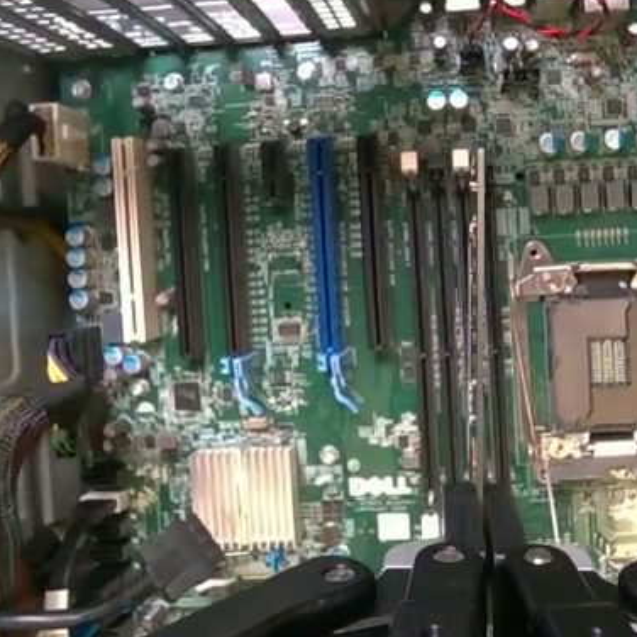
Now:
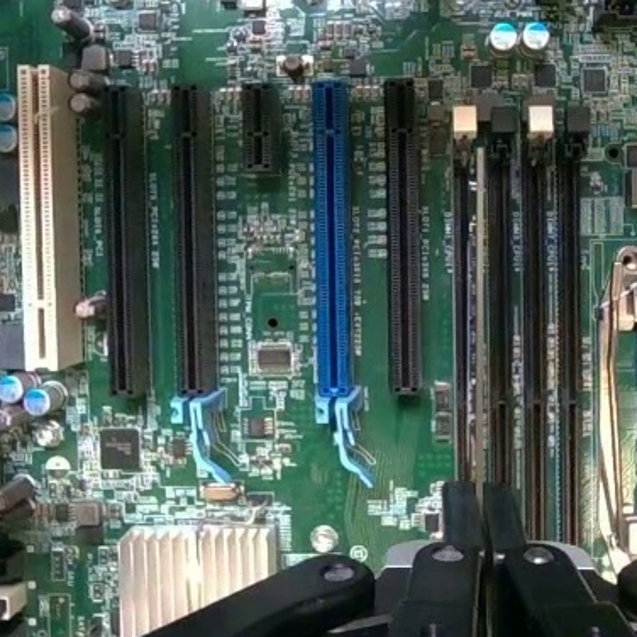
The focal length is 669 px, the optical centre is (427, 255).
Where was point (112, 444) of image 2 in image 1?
[182, 393]
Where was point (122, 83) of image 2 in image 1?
[180, 146]
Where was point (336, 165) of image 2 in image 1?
[325, 195]
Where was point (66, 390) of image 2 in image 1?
[150, 357]
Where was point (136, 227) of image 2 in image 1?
[193, 243]
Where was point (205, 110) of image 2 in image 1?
[236, 161]
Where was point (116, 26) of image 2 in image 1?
[173, 105]
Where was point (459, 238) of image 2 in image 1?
[414, 241]
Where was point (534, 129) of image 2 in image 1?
[456, 165]
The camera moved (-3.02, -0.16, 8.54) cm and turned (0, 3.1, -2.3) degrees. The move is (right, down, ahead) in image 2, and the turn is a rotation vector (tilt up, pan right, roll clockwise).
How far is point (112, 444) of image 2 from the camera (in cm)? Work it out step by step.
Same point in image 1: (182, 393)
Lens distortion: small
Corrected for the turn = (182, 393) rotated by (0, -3.1, 2.3) degrees = (135, 385)
Parallax in y = 385 - 444 = -59 px
Pixels from centre = 385 - 255 = 130 px
Depth = (focal length * move down - pixels from centre * move ahead) / parallax = (669 * (-0.16) - 130 * 8.54) / (-59) = (-107.04 - 1110.2) / (-59) = -1217.24 / (-59) = 20.6 cm
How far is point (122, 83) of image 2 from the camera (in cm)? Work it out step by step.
Same point in image 1: (180, 146)
Lens distortion: small
Corrected for the turn = (180, 146) rotated by (0, -3.1, 2.3) degrees = (143, 133)
Parallax in y = 133 - 83 = 50 px
Pixels from centre = 133 - 255 = -122 px
Depth = (focal length * move down - pixels from centre * move ahead) / parallax = (669 * (-0.16) - (-122) * 8.54) / 50 = (-107.04 - (-1041.88)) / 50 = 934.84 / 50 = 18.7 cm
